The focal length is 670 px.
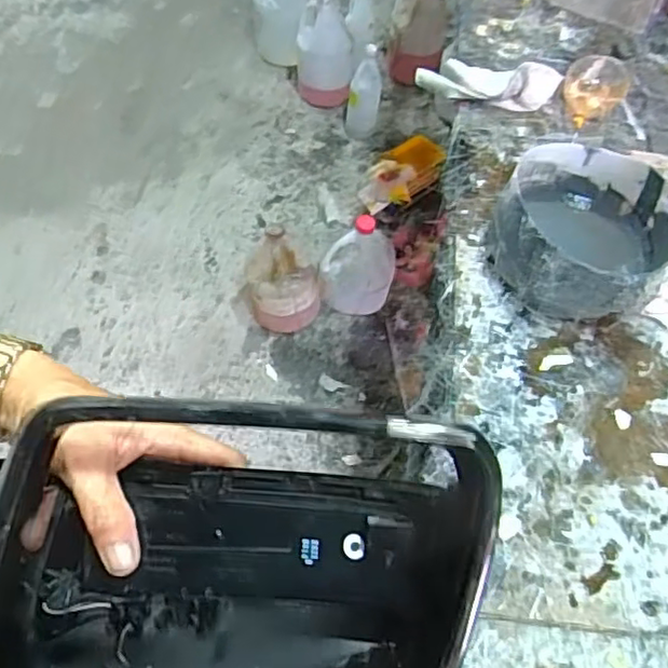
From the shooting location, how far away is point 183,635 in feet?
1.047

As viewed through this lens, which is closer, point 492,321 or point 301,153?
point 492,321

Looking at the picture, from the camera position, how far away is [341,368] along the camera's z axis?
148.6 centimetres

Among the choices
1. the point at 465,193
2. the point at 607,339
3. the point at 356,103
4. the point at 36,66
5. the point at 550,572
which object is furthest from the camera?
the point at 36,66

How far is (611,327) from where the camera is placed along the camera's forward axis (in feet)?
2.302

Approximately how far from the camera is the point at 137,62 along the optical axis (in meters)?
1.925

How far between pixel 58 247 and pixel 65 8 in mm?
843

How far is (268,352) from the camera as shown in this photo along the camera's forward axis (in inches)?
58.68

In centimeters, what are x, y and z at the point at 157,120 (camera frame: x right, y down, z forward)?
(-47.8, -57.6, 182.6)

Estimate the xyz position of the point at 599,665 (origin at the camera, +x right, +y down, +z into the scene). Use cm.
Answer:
(21.4, 26.7, 53.6)

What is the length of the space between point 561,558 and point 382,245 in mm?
940

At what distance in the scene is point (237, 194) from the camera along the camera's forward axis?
1.696 metres

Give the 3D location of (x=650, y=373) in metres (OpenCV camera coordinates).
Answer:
(0.322, 0.041, 0.688)

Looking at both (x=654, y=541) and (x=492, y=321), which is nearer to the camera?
(x=654, y=541)

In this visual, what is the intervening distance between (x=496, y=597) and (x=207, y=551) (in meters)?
0.321

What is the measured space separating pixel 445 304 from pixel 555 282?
0.405ft

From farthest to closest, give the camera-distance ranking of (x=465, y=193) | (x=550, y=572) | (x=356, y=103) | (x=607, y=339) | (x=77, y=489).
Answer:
(x=356, y=103) > (x=465, y=193) > (x=607, y=339) > (x=550, y=572) > (x=77, y=489)

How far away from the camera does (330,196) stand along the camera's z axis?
1700 mm

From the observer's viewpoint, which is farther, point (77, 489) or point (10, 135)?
point (10, 135)

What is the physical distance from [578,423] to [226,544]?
0.434 m

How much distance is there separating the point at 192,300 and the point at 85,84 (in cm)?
78.9

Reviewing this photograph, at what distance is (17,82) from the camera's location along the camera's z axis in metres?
1.913

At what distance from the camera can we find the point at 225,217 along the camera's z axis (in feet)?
5.468
